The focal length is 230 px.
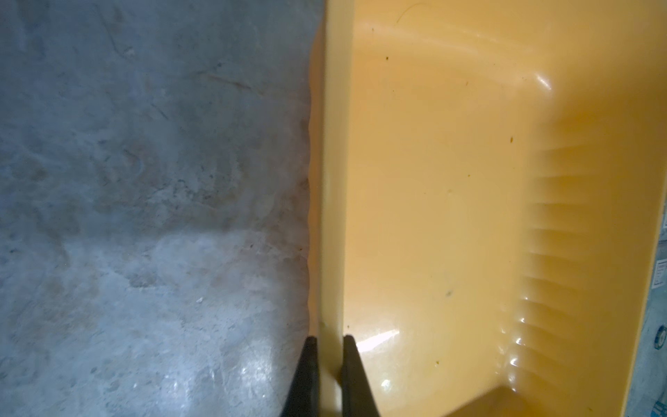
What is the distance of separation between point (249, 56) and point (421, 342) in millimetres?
207

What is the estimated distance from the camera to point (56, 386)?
10.9 cm

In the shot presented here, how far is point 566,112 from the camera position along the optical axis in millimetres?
172

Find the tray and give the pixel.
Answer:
(330, 180)

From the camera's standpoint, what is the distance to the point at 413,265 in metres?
0.16

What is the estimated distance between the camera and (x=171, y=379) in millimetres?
127

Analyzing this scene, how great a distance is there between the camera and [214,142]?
120 millimetres

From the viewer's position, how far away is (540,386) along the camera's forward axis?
7.74 inches

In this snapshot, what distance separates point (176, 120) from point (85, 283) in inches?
3.25

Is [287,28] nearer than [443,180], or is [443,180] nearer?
[287,28]

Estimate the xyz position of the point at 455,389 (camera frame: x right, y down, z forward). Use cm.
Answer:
(10.4, 13.6, 19.2)

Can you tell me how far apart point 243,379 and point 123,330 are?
0.07 meters

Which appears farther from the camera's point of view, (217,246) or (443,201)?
(443,201)

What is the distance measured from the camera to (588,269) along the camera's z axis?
6.81 inches

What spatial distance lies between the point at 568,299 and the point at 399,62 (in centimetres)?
21.1

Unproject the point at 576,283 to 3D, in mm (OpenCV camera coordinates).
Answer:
(189, 51, 178)

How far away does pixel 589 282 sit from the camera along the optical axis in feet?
0.57
